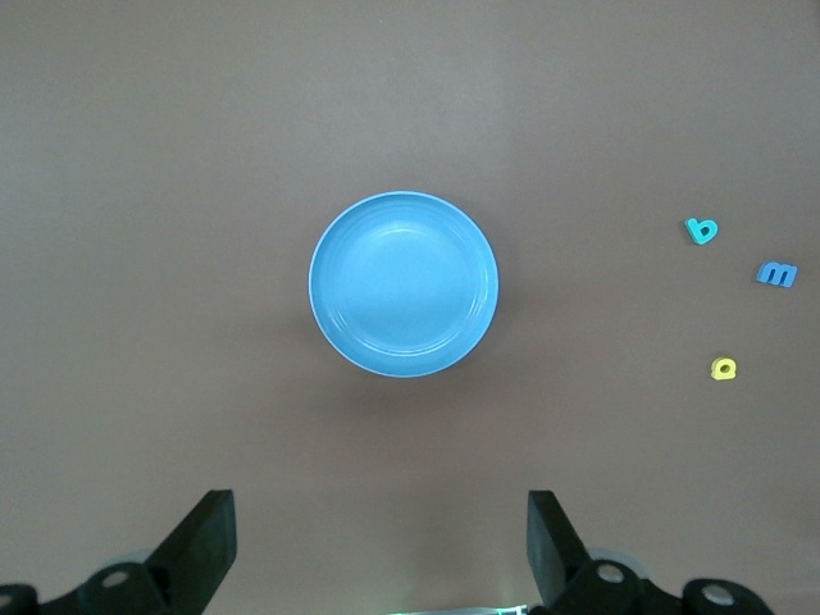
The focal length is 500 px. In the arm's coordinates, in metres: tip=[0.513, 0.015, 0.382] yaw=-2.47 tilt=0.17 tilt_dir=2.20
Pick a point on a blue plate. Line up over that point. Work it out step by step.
Blue plate: at (402, 282)
Where the gripper would land: (406, 278)
Gap right in the image ≈ -0.005 m
Gap up in the image ≈ -0.004 m
Image right, in the arm's axes = (cos(yaw), sin(yaw)) = (cos(-2.47), sin(-2.47)) = (-0.783, -0.622)
Image up, in the arm's axes = (-sin(yaw), cos(yaw)) = (0.622, -0.783)
Move = gap right × image right + gap up × image up = -0.005 × (-0.783, -0.622) + (-0.004) × (0.622, -0.783) = (0.001, 0.006) m
Target = tip + move = (0.513, 0.015) + (0.001, 0.006) = (0.514, 0.021) m
Length of the move = √(0.001² + 0.006²) = 0.006 m
Lined up before moving (within 0.02 m)? 0.006 < 0.02, so yes
